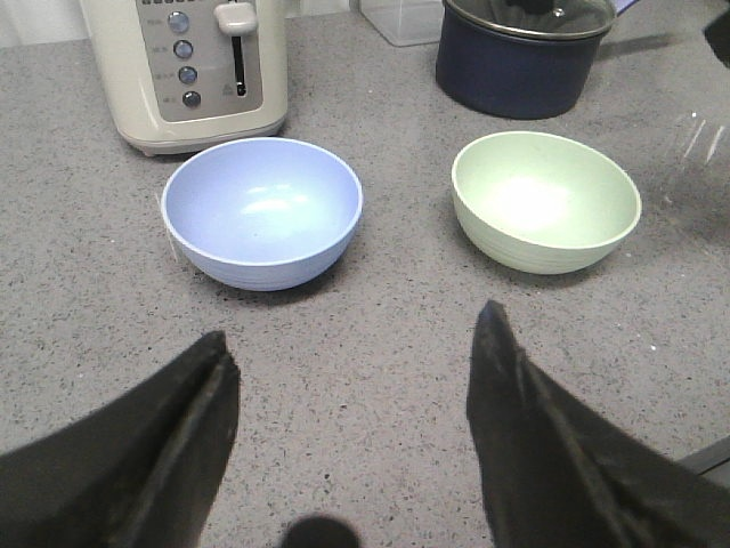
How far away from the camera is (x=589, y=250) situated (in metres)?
0.363

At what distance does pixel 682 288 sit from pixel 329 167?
276 millimetres

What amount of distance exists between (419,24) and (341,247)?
394mm

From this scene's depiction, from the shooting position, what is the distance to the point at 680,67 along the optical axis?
2.209 feet

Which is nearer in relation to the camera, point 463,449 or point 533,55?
point 463,449

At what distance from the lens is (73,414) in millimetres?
321

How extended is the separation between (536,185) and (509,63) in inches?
5.29

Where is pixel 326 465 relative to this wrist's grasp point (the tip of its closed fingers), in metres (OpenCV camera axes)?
(-0.021, 0.084, 0.193)

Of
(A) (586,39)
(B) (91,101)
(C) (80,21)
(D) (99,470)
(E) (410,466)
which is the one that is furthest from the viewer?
(C) (80,21)

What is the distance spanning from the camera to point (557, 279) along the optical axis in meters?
0.418

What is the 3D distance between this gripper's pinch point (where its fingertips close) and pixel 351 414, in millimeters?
224

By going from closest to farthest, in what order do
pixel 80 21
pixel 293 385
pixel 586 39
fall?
pixel 293 385
pixel 586 39
pixel 80 21

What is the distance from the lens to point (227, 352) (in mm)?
103

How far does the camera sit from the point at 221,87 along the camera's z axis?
450 mm

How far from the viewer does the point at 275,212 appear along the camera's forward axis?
432 millimetres

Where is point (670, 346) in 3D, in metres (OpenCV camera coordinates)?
(0.204, 0.064, 0.380)

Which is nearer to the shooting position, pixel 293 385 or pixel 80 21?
pixel 293 385

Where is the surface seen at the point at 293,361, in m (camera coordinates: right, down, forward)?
(-0.045, 0.069, 0.354)

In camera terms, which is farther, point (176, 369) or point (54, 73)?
point (54, 73)

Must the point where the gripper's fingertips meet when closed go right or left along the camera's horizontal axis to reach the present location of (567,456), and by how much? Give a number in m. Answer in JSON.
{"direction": "right", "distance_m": 0.027}

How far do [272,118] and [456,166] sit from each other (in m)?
0.174

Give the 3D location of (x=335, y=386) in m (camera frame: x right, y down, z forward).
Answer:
(-0.018, 0.083, 0.344)

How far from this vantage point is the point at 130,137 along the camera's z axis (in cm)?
46.5

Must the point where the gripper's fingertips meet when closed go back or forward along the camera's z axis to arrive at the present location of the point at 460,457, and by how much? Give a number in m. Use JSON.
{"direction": "forward", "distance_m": 0.200}

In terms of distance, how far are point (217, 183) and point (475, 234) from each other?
0.632ft

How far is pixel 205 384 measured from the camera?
0.301 ft

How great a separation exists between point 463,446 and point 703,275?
0.806 feet
